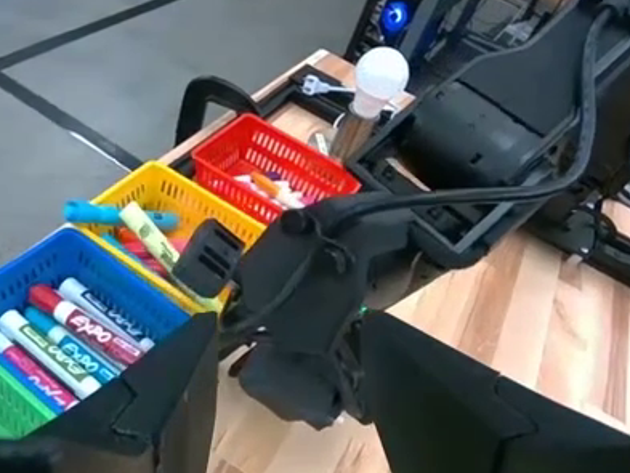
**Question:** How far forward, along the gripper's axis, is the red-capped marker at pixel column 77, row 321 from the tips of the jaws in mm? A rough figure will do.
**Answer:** 248

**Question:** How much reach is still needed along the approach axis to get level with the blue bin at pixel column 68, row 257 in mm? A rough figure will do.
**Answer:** 296

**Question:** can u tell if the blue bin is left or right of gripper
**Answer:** left

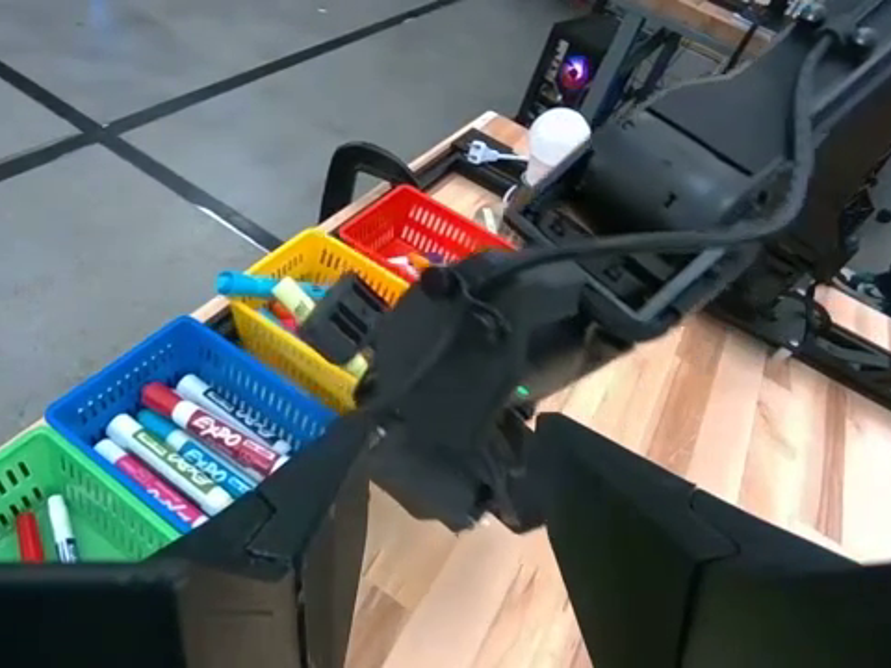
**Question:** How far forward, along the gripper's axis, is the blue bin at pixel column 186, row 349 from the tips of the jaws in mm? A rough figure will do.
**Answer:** 292

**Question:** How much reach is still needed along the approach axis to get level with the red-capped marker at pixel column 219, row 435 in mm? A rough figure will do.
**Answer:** 241

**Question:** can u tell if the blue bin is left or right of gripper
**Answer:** left

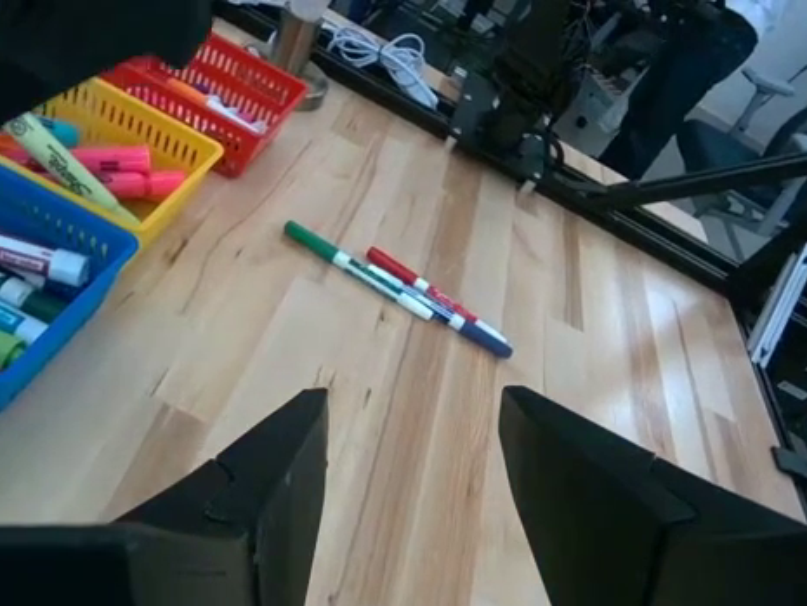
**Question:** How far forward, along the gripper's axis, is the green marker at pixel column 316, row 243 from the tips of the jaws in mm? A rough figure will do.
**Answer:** 345

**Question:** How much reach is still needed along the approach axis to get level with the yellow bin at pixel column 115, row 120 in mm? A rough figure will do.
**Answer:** 323

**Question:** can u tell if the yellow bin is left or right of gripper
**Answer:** left

